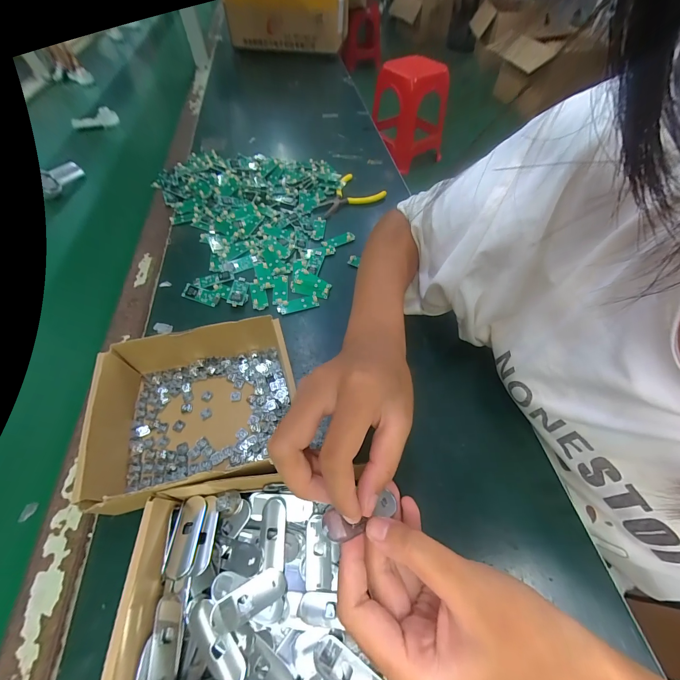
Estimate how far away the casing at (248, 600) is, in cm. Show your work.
Edges: (210, 623), (285, 577)
True size across the view ≈ 5.8 cm
Size in the image = √((285 − 210)² + (623 − 577)²) = 88 px
Focal length ≈ 310 px
Depth = focal length × true size / size in the image = 310 × 5.8 / 88 = 20.4 cm
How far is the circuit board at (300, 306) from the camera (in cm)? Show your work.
Edges: (276, 310), (318, 300)
True size across the view ≈ 5.4 cm
Size in the image = √((318 − 276)² + (310 − 300)²) = 43 px
Depth = focal length × true size / size in the image = 310 × 5.4 / 43 = 38.9 cm
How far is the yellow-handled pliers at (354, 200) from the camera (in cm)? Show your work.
Edges: (322, 215), (386, 195)
True size across the view ≈ 11.6 cm
Size in the image = √((386 − 322)² + (215 − 195)²) = 67 px
Depth = focal length × true size / size in the image = 310 × 11.6 / 67 = 53.7 cm
